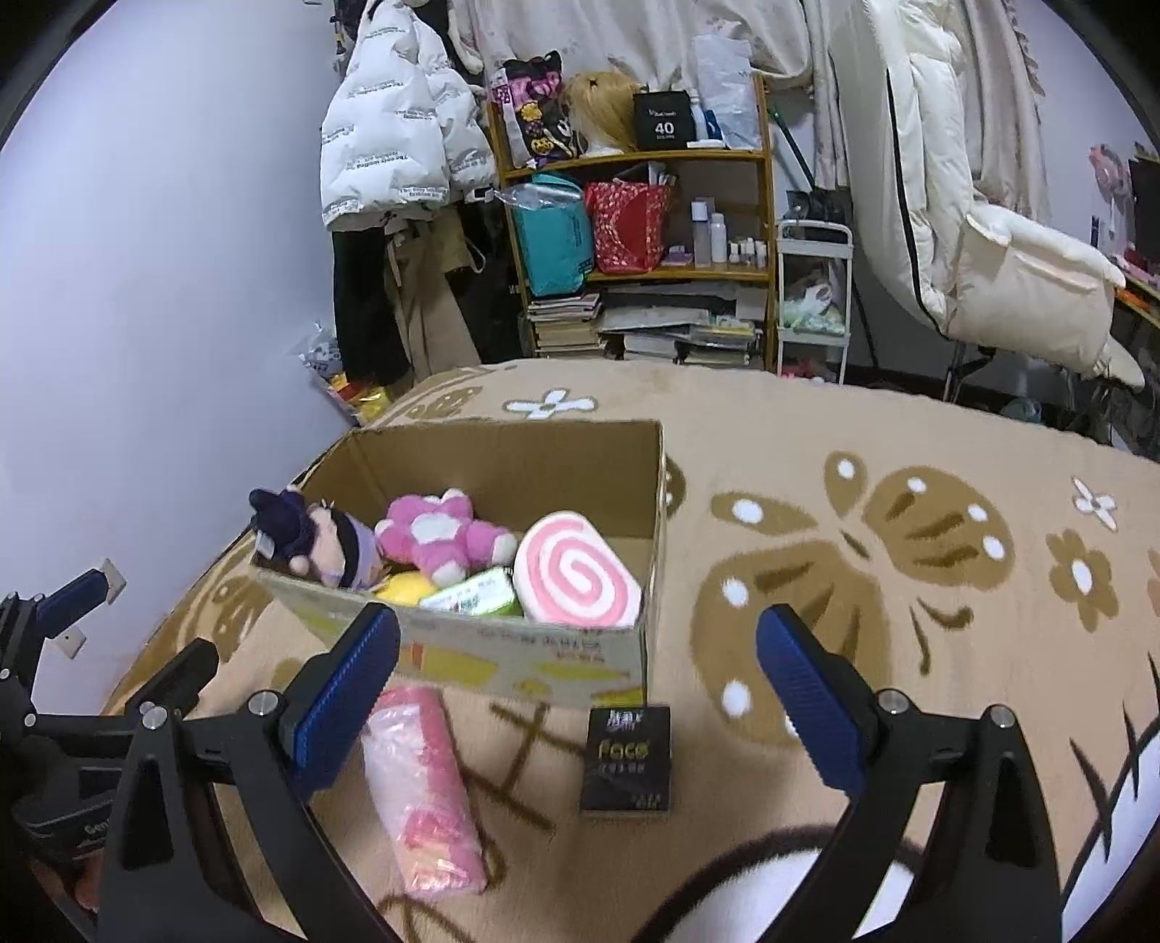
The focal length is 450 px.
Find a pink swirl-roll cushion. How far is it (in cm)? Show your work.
Position in the image: (576, 574)
Edge pixels: (512, 570), (628, 570)
Span in the image = 628 - 512 = 116 px
Actual span: about 5.9 cm
Depth = focal length * actual span / span in the image = 450 * 5.9 / 116 = 22.9 cm
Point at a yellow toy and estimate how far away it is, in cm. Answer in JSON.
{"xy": [405, 586], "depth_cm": 27.6}
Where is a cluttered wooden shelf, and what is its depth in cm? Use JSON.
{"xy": [639, 233], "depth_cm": 100.9}
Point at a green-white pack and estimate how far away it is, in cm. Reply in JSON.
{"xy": [474, 593], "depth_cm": 23.3}
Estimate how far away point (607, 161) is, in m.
0.914
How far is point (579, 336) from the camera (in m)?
1.206
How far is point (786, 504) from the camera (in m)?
0.353
